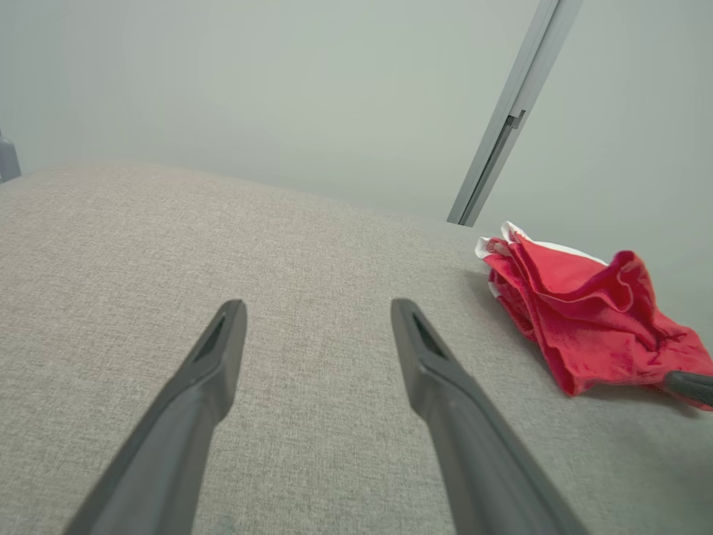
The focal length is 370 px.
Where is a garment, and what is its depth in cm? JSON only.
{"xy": [587, 319], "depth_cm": 25.5}
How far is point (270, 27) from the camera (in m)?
0.64
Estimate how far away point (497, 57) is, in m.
0.65
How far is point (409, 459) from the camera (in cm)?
19.6
